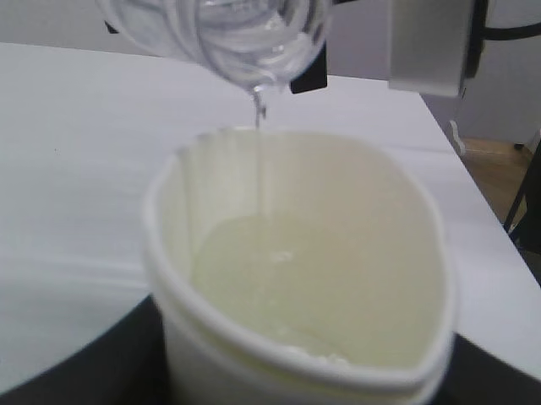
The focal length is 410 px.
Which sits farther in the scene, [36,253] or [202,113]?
[202,113]

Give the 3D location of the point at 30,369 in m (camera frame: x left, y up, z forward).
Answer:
(0.095, -0.072, 0.166)

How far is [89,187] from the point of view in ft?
0.89

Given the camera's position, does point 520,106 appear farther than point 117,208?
Yes

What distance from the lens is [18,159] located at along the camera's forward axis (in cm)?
29.3

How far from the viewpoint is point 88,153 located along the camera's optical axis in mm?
308

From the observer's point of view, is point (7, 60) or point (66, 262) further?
point (7, 60)

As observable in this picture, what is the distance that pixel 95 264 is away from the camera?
216 mm

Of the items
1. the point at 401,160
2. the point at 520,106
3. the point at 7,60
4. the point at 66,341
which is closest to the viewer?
the point at 66,341

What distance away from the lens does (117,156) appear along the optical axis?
0.31 meters

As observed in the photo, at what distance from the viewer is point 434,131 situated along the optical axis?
0.39 metres

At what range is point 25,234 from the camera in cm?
23.1

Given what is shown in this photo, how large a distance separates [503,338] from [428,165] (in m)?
0.16

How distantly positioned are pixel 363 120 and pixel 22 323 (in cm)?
31.7

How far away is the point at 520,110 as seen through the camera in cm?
167.2

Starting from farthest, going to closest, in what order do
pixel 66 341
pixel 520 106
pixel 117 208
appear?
pixel 520 106 → pixel 117 208 → pixel 66 341

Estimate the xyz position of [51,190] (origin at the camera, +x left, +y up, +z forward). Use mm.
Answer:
(139, -1, 267)

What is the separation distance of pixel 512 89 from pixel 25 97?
5.647 feet

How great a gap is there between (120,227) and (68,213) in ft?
0.11

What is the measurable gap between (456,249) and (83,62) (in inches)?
16.80

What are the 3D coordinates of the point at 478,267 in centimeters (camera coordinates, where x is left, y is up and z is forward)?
(-11.9, -4.5, 23.9)

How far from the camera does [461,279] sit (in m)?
0.23

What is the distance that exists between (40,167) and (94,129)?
2.51 inches
